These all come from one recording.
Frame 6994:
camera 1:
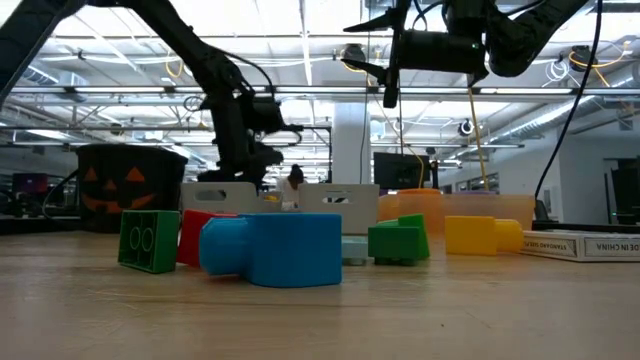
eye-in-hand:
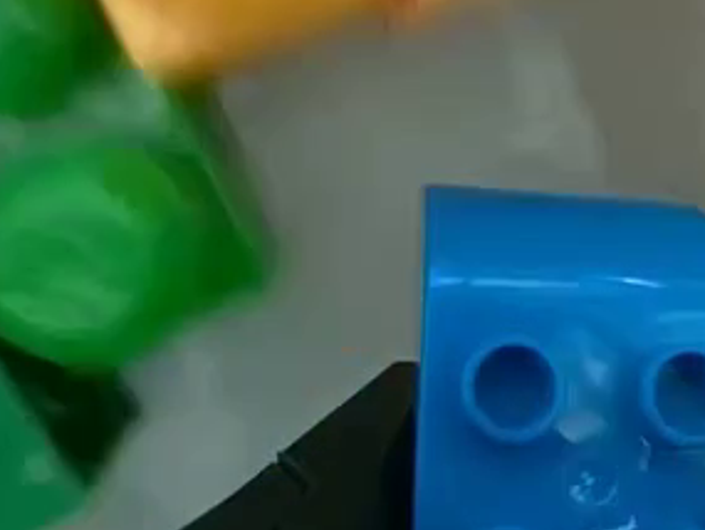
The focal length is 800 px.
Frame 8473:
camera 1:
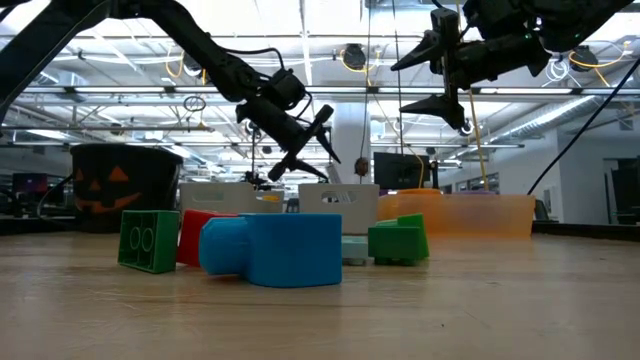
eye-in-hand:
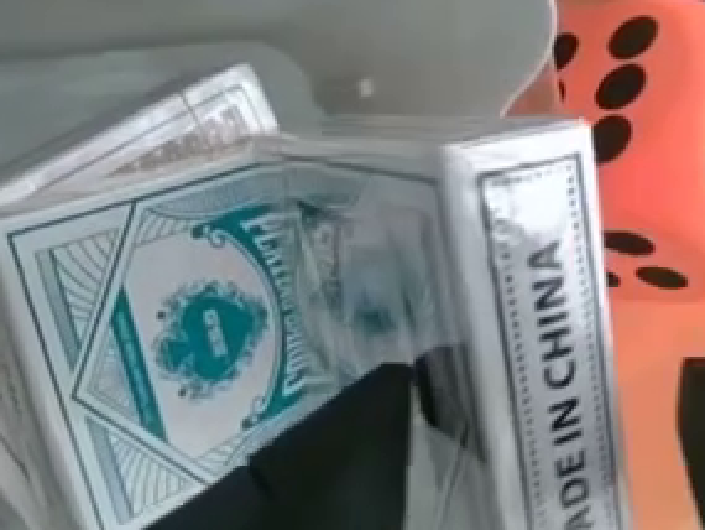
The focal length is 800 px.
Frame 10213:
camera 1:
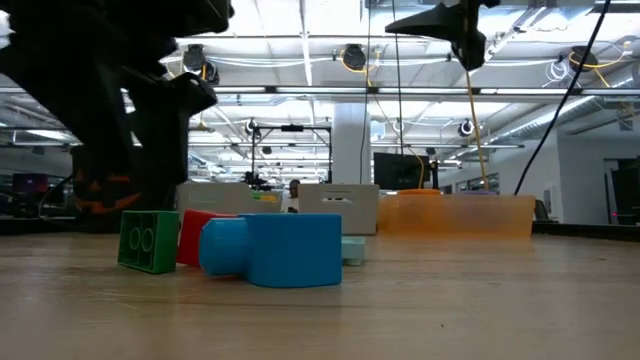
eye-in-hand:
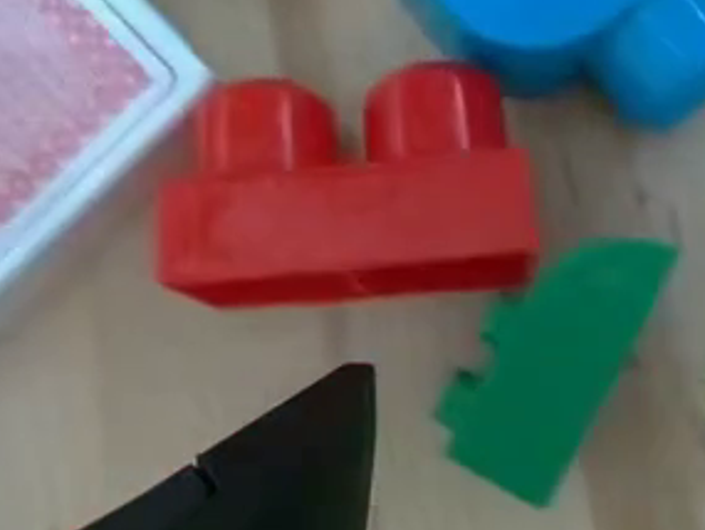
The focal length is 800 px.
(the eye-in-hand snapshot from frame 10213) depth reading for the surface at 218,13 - 17.2cm
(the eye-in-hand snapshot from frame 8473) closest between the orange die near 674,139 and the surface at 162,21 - The surface at 162,21
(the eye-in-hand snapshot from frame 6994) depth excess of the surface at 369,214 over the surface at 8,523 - 2.8cm
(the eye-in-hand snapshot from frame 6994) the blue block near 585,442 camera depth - 7.3cm
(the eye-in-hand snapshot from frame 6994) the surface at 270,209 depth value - 13.6cm
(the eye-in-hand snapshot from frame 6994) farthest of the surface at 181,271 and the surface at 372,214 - The surface at 372,214
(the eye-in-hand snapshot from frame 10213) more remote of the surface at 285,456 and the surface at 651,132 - The surface at 651,132
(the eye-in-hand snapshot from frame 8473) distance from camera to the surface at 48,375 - 14.3cm
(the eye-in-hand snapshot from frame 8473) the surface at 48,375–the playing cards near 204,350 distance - 2.9cm
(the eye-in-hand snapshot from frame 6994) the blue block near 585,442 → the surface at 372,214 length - 7.0cm
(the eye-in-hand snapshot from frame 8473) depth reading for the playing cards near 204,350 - 16.2cm
